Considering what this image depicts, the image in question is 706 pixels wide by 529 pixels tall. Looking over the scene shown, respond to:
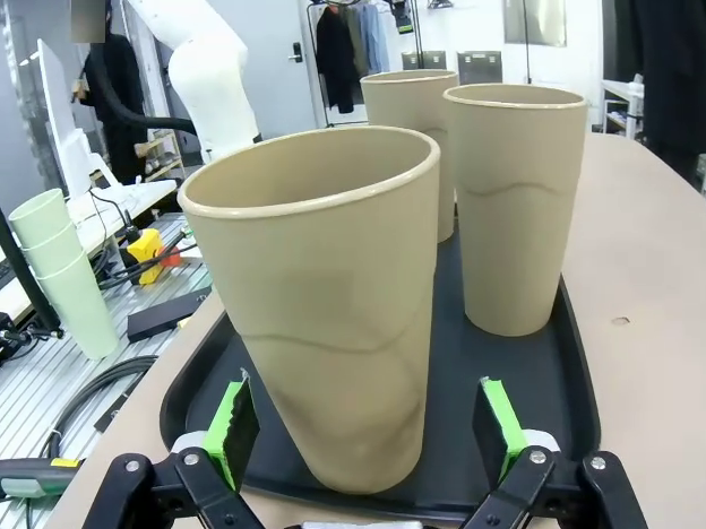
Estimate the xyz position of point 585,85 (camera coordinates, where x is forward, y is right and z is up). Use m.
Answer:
(3.276, 2.235, 1.760)

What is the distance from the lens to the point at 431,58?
11.230 feet

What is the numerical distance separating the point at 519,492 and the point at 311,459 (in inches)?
4.95

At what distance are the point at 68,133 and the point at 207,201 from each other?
977 mm

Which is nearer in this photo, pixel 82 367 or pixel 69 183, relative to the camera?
pixel 82 367

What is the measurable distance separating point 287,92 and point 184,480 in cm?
420.4

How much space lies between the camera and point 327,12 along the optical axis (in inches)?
128.61

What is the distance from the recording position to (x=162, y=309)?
0.60 metres

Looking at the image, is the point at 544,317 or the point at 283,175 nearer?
the point at 283,175

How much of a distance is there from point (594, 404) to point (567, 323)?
69mm

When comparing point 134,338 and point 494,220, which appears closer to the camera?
point 494,220

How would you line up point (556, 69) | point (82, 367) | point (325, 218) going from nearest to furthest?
point (325, 218)
point (82, 367)
point (556, 69)

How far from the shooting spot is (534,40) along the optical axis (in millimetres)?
3148

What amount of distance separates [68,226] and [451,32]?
3.73 metres

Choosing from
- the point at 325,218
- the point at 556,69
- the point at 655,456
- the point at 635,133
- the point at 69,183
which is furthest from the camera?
the point at 556,69

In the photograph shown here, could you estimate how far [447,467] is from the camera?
0.621 feet

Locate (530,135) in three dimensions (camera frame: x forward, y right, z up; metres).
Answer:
(0.184, 0.087, 0.065)

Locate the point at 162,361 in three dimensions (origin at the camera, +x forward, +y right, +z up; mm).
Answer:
(297, -152, -76)

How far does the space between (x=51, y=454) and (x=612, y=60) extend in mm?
4517

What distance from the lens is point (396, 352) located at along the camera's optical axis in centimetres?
13.3

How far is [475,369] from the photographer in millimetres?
246

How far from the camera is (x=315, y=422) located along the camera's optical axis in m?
0.15

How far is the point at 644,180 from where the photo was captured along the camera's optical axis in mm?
487
